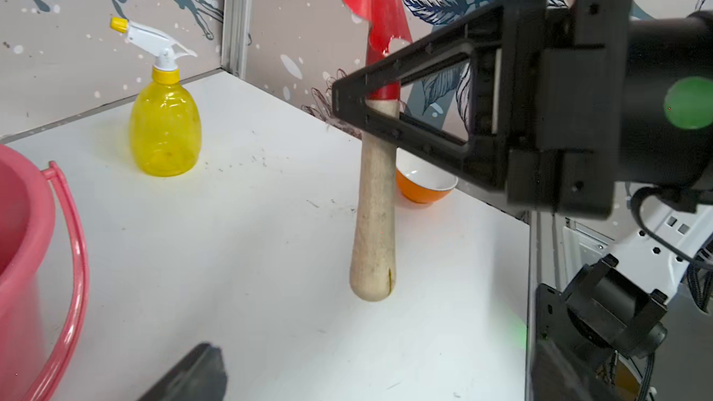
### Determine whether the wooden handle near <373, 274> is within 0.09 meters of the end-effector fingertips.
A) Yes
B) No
A

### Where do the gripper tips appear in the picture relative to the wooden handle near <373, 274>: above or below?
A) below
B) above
A

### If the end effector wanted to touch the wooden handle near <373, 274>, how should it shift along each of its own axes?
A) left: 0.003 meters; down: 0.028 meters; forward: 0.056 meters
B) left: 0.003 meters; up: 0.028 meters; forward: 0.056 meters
A

